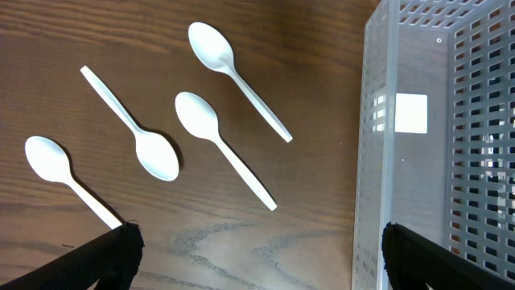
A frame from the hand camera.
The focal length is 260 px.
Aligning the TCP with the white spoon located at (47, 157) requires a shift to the left.
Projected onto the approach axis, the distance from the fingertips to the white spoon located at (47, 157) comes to 182mm.
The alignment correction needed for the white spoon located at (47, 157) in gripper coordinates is 237mm to the left and 67mm down.
